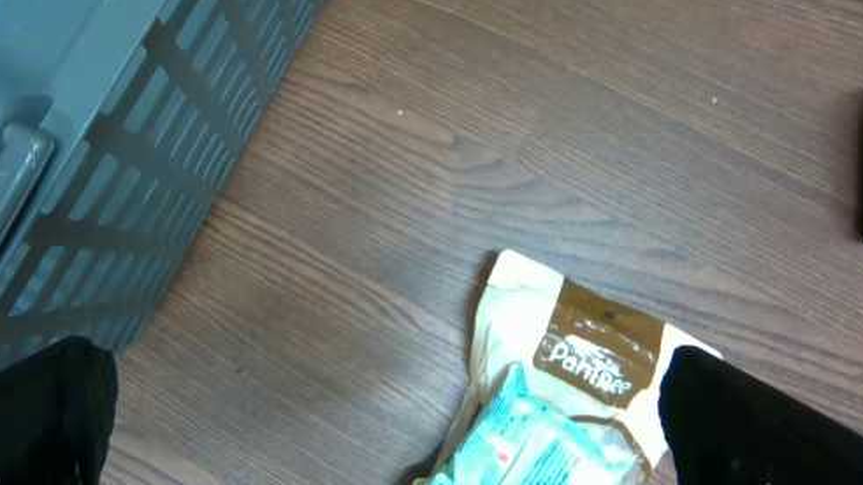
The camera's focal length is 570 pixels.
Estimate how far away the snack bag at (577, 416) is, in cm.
34.6
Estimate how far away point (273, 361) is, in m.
0.390
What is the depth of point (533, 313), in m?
0.359
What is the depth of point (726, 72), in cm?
43.6
